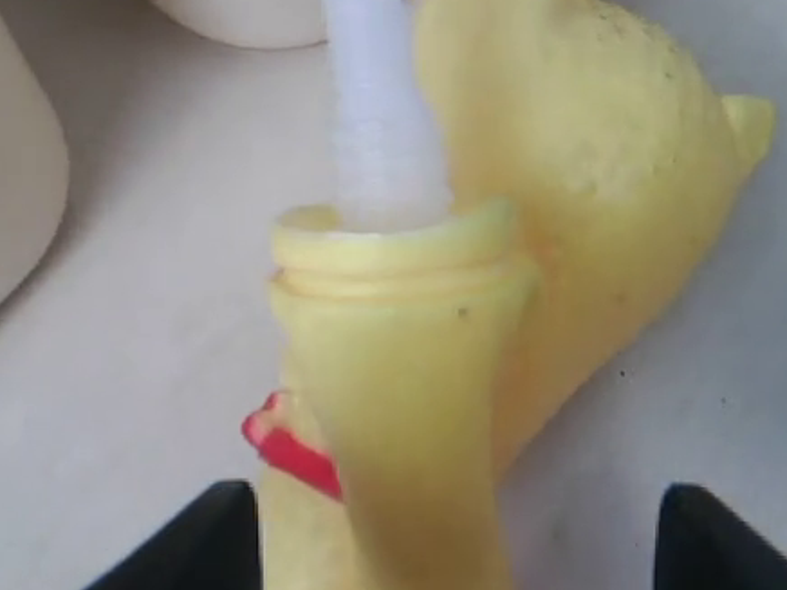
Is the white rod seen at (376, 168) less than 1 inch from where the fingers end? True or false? False
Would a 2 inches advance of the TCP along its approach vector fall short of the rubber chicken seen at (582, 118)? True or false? True
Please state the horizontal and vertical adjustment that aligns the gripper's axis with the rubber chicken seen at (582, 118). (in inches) Right by 0.9 inches, then up by 1.8 inches
